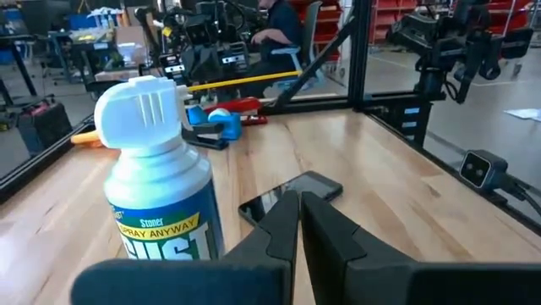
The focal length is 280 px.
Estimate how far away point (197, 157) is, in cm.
17.9
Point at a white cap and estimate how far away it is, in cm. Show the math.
Pixel: (138, 110)
Endpoints: (137, 77), (148, 147)
Size in the image = √((148 − 137)² + (147 − 77)²) = 71 px
Physical size ≈ 3.9 cm
Depth = focal length × physical size ÷ size in the image = 280 × 3.9 ÷ 71 = 15.4 cm
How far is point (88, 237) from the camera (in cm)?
36.3
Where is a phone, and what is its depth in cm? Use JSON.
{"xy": [313, 182], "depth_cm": 43.5}
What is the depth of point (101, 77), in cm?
205.2
